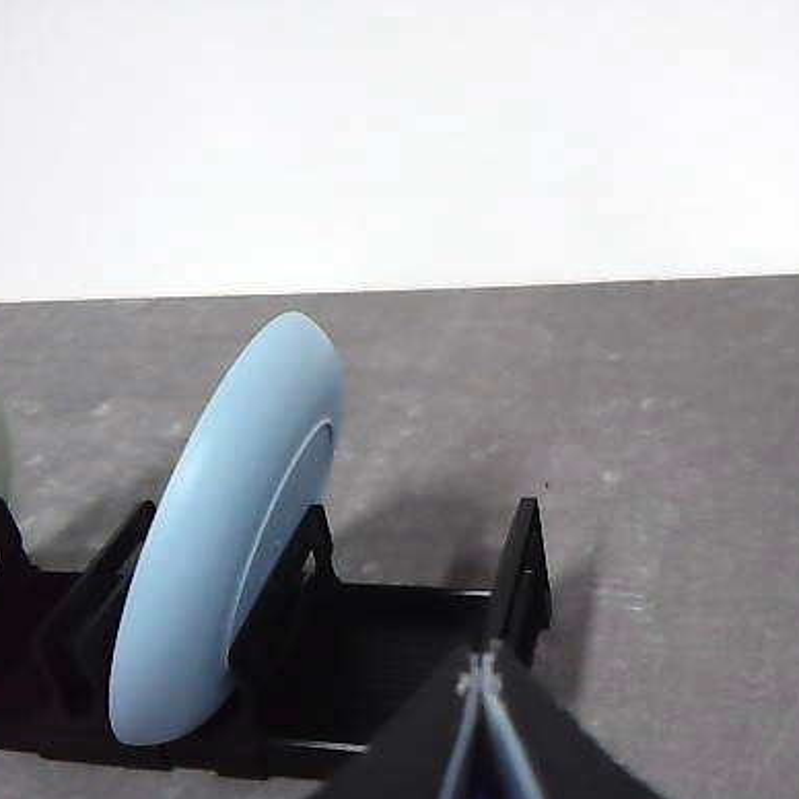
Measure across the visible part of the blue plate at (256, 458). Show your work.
True size ≈ 18.3 cm
Edges: (126, 743), (319, 330)
Size in the image = sqrt((319 - 126)^2 + (743 - 330)^2) = 456 px
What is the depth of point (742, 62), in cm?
68.5
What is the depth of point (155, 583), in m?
0.318
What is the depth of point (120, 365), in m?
0.776
